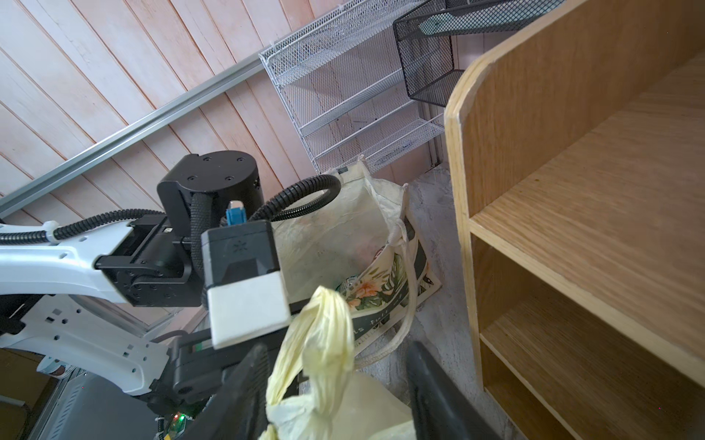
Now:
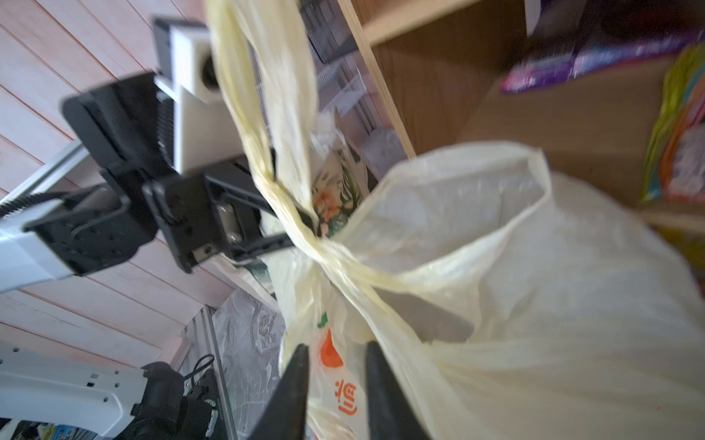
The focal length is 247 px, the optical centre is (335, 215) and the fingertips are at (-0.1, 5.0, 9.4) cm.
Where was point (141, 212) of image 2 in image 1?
[197, 285]
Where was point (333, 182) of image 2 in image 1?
[379, 276]
